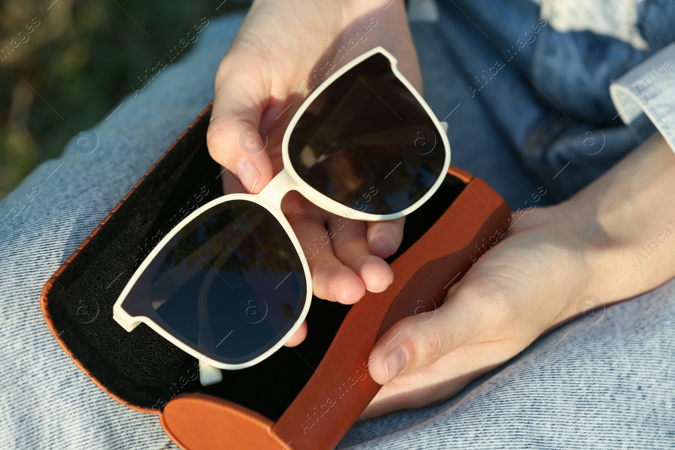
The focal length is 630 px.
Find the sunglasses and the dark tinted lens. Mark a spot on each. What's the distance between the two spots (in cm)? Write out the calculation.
Sunglasses: pixel (256, 244), depth: about 21.0 cm
Dark tinted lens: pixel (225, 284), depth: about 20.0 cm
Gap across the image: about 1.5 cm
Depth gap = 21.0 - 20.0 = 1.0 cm
Straight-line distance = sqrt(gap across the image^2 + depth gap^2) = sqrt(1.5^2 + 1.0^2) = 1.8 cm
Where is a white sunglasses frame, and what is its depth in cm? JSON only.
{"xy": [275, 208], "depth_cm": 21.7}
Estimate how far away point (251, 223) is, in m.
0.212
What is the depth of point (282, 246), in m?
0.212
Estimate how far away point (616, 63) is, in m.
0.259
